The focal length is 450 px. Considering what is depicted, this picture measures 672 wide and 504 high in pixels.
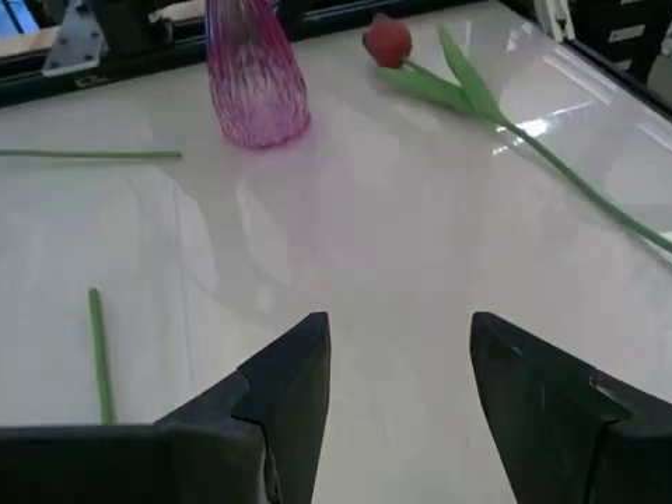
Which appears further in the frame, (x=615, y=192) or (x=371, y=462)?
(x=615, y=192)

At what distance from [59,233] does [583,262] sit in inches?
12.40

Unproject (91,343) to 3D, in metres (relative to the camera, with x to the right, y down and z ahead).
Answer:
(-0.125, 0.047, 0.237)

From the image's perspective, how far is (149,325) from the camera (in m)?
0.241

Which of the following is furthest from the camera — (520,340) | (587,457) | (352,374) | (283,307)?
(283,307)

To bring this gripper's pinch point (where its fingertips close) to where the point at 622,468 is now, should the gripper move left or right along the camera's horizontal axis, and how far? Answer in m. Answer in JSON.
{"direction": "right", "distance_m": 0.019}

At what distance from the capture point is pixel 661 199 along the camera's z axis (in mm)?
252

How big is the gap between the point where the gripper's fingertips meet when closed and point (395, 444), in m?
0.096

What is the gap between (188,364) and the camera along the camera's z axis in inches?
8.74

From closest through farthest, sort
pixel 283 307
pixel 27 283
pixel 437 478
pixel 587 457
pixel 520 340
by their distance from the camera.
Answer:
pixel 587 457 → pixel 520 340 → pixel 437 478 → pixel 283 307 → pixel 27 283

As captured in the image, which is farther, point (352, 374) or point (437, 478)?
point (352, 374)

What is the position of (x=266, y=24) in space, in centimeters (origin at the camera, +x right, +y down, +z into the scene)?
(-4.3, -14.3, 28.7)

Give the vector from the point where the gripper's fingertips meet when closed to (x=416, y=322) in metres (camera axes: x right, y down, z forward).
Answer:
(0.024, 0.015, 0.112)

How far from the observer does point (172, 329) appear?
0.236m

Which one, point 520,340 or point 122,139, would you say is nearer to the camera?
point 520,340

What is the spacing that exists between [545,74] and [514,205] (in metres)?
0.159

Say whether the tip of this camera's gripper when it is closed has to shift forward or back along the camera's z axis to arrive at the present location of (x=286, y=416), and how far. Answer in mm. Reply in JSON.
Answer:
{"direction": "back", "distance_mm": 41}

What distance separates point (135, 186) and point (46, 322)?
11.0cm

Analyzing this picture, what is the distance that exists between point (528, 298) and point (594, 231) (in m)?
0.063

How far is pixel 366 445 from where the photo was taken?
185 millimetres

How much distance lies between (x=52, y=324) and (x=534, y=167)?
296 millimetres

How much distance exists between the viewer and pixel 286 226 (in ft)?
0.908

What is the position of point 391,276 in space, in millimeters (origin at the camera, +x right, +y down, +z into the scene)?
(30, 13, 241)

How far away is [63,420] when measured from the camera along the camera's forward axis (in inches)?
8.29

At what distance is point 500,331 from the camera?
91mm

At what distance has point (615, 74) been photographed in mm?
345

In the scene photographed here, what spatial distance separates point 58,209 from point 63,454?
0.328 meters
